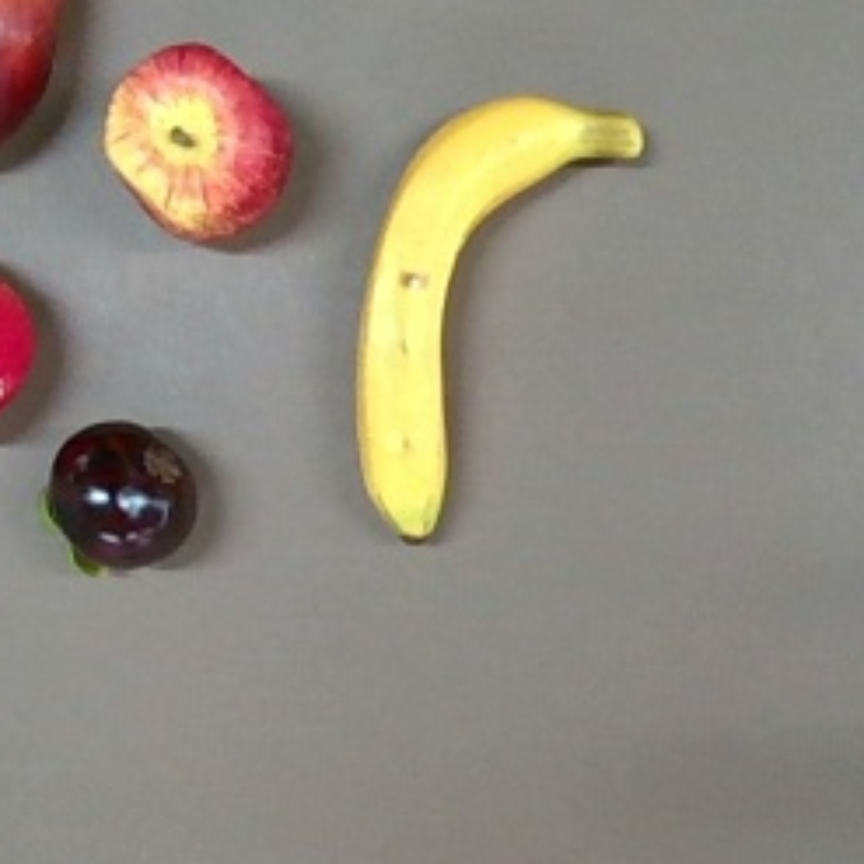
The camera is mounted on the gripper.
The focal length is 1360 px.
From the viewpoint of someone looking out from the camera, is the apple @ (197, 138) on their right or left? left
Which side of the apple @ (197, 138), right or left, should a spoon go if it must sit between the apple @ (197, 138) and the banana @ (494, 152) in the picture? right
